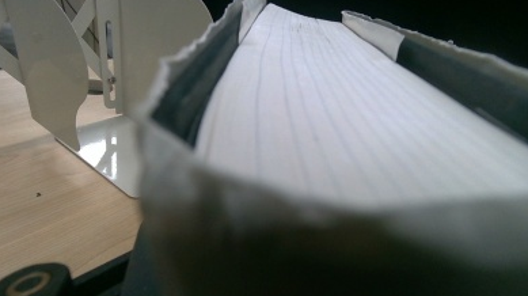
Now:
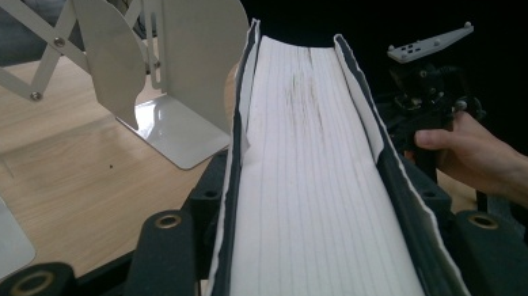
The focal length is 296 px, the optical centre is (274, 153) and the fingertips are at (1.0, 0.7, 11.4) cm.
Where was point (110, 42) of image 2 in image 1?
[47, 44]
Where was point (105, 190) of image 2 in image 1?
[24, 224]
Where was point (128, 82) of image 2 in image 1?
[69, 91]
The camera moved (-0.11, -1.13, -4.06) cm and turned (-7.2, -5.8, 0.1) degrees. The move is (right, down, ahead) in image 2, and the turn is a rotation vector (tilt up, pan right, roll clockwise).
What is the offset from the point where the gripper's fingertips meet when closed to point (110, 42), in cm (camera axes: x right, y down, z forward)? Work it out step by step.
Match in image 1: (47, 44)
Lens distortion: small
Without the rotation = (47, 44) rotated by (7.2, 5.8, -0.1) degrees = (81, 9)
Disparity in y = 9 - 42 = -33 px
Pixels from centre = 9 - 153 = -144 px
Depth = (focal length × move down - pixels from centre × move ahead) / disparity = (296 × (-1.13) - (-144) × (-4.06)) / (-33) = (-334.48 - 584.64) / (-33) = -919.12 / (-33) = 27.9 cm
Right of the camera ≈ -15.7 cm
Down from the camera ≈ -10.5 cm
From the fingertips = (right, down, depth) - fingertips = (-15.7, -10.5, 27.9) - (1.0, 0.7, 11.4) = (-16.7, -11.2, 16.5) cm
Between the fingers? no
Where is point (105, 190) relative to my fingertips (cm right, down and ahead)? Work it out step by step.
Match in image 1: (24, 224)
Lens distortion: small
Without the rotation = (24, 224) rotated by (7.2, 5.8, -0.1) degrees = (76, 182)
Disparity in x = 76 - 105 = -29 px
Pixels from centre = 76 - 274 = -198 px
Depth = (focal length × move right - pixels from centre × move ahead) / disparity = (296 × (-0.11) - (-198) × (-4.06)) / (-29) = (-32.56 - 803.88) / (-29) = -836.44 / (-29) = 28.8 cm
Right of the camera ≈ -16.6 cm
Down from the camera ≈ 3.7 cm
From the fingertips = (right, down, depth) - fingertips = (-16.6, 3.7, 28.8) - (1.0, 0.7, 11.4) = (-17.6, 3.0, 17.4) cm
Between the fingers? no
